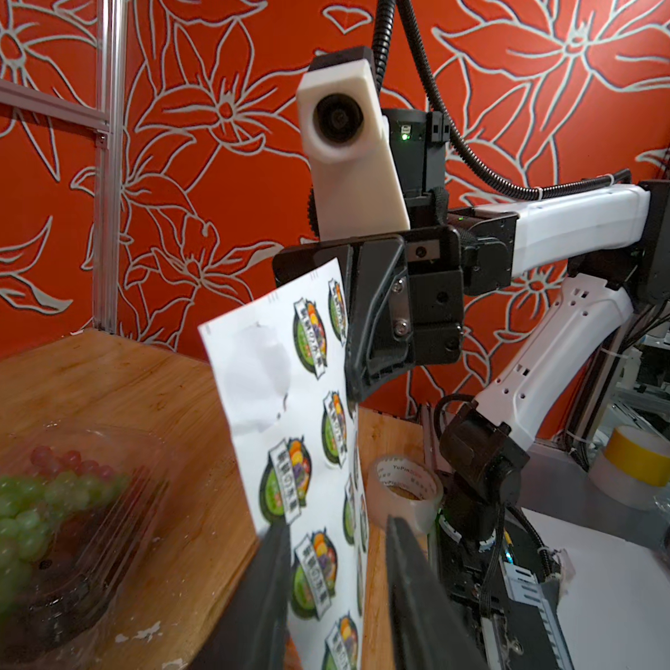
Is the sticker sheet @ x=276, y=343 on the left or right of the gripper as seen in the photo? Left.
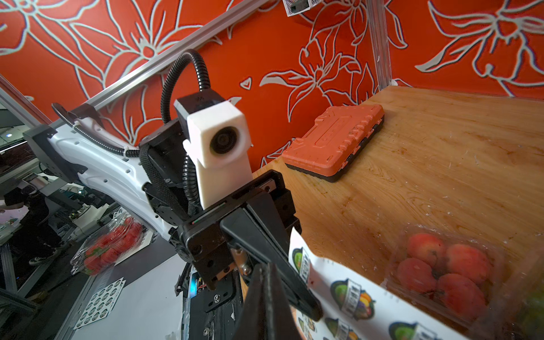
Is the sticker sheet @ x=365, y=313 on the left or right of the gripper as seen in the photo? Right.
